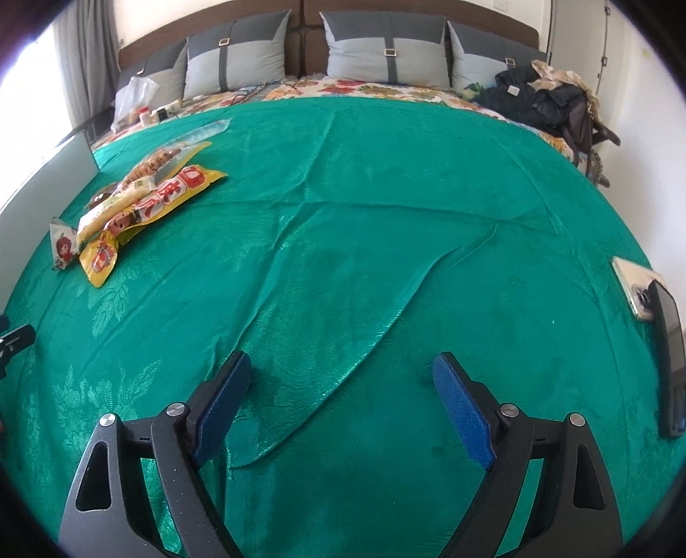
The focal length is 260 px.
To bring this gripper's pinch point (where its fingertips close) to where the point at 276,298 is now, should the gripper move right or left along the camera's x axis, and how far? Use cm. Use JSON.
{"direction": "left", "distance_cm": 3.5}

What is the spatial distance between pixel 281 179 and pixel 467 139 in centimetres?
26.5

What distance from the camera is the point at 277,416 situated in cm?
10.3

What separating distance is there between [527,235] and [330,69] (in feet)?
3.897

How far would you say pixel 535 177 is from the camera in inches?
9.52

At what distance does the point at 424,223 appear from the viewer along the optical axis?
6.96 inches

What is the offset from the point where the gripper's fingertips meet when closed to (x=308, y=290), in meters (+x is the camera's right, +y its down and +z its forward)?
(-0.018, -0.033, 0.014)

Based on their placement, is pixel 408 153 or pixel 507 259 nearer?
pixel 507 259

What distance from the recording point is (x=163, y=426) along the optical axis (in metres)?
0.057

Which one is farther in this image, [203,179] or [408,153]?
[408,153]

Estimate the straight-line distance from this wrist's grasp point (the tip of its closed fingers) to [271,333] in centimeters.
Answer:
3.7

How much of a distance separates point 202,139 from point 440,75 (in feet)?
3.656

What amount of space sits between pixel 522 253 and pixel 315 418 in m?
0.176

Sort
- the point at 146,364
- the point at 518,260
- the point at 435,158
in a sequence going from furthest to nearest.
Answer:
the point at 435,158 → the point at 518,260 → the point at 146,364

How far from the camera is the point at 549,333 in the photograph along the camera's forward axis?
121mm

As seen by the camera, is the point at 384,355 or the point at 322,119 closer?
the point at 384,355

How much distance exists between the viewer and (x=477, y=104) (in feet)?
2.460

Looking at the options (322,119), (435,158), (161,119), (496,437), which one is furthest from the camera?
(161,119)

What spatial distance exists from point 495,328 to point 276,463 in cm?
12.9

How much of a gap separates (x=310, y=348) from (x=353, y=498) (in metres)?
0.073

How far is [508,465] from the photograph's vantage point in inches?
1.74

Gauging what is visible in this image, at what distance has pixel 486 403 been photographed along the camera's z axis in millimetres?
71

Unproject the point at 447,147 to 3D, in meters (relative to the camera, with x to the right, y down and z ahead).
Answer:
(0.131, -0.165, 0.268)

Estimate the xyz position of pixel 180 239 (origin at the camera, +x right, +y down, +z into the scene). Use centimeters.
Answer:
(-12.1, -3.5, 17.4)

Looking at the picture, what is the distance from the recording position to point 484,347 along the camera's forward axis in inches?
4.73

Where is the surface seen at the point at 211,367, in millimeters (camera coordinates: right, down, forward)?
(-63, 41, 115)

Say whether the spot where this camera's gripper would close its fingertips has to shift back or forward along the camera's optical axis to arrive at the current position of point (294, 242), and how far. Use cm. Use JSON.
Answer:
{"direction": "forward", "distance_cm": 3.7}
